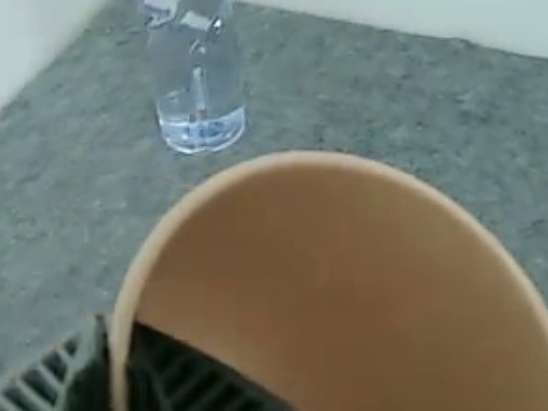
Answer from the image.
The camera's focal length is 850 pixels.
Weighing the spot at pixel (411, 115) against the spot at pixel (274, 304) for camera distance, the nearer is the spot at pixel (274, 304).
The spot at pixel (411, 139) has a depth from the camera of 0.591 m.
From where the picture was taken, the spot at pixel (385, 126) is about 0.602 m away.
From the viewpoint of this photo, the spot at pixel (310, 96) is 0.632 m away.
